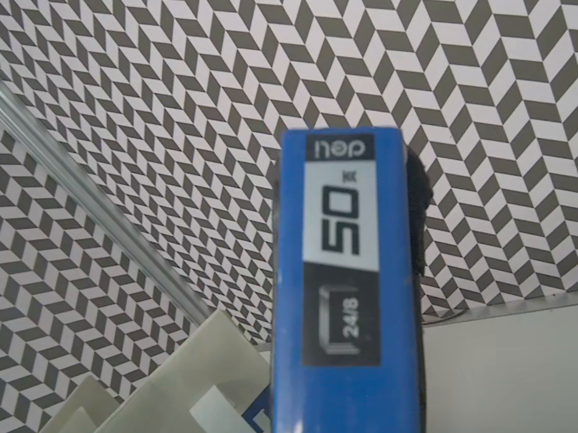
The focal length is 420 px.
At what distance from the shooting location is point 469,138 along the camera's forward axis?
41.2 centimetres

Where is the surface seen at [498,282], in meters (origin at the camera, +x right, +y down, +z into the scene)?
(0.262, 0.077, 0.494)

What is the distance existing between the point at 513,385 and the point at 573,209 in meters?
0.184

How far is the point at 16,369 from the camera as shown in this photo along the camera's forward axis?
0.615 m

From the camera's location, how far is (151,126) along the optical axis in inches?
22.97

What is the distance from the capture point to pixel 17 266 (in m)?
0.639

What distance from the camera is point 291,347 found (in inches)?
2.76

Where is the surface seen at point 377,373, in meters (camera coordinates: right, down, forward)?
(0.015, 0.025, 0.068)

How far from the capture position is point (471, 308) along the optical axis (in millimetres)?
534

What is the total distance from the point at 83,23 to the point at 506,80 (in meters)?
0.476

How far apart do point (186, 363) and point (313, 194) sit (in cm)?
26.2

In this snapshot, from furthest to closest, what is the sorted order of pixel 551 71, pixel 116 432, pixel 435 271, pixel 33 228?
pixel 33 228
pixel 435 271
pixel 551 71
pixel 116 432

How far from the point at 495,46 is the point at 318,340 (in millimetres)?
372

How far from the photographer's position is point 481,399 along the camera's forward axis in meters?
0.429

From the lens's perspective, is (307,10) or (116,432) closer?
(116,432)

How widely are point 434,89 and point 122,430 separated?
14.70 inches

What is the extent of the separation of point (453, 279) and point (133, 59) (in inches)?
18.56

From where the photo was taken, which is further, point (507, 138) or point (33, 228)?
point (33, 228)

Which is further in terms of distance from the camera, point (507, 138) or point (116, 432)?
point (507, 138)

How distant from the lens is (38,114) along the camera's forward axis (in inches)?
26.38

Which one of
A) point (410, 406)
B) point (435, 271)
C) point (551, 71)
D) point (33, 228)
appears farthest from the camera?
point (33, 228)

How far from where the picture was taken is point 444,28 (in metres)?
0.366

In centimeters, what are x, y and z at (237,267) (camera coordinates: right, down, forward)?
(-8.1, 8.3, 69.9)
